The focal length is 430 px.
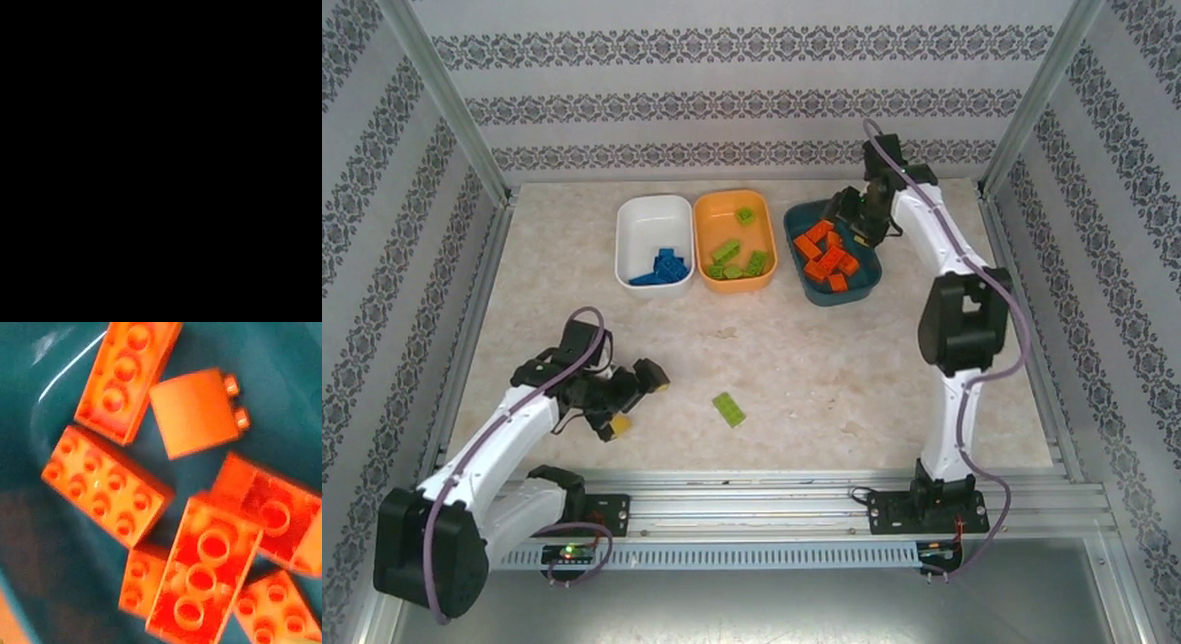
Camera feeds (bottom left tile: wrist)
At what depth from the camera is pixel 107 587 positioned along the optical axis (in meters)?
0.231

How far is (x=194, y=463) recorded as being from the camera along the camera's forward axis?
21.4cm

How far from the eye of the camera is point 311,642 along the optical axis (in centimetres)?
8.7

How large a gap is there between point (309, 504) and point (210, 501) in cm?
4.2

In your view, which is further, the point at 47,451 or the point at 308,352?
the point at 47,451

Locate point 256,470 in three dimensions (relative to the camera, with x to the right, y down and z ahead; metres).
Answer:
(0.040, -0.005, 0.181)

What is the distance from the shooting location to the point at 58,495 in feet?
0.782

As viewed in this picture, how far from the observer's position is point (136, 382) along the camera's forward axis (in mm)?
207

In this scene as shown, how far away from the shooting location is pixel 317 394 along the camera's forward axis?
18.5 cm

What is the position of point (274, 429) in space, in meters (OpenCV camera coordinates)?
(0.052, -0.025, 0.199)

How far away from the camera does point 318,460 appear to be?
194 mm

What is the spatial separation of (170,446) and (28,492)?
0.088 meters

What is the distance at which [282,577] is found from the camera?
19.7 centimetres

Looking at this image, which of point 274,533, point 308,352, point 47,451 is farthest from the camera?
point 47,451

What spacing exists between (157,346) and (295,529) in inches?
4.08

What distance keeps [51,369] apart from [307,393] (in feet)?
0.423

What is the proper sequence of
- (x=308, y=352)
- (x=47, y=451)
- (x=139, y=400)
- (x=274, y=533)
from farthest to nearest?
1. (x=47, y=451)
2. (x=139, y=400)
3. (x=274, y=533)
4. (x=308, y=352)

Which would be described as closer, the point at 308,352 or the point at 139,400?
the point at 308,352

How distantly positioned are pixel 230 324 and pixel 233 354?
0.53 inches

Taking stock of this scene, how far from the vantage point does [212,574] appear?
173 mm

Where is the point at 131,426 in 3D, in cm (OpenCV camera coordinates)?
(-1.4, -2.7, 20.9)

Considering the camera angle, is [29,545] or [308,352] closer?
[308,352]

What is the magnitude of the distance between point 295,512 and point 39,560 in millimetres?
123
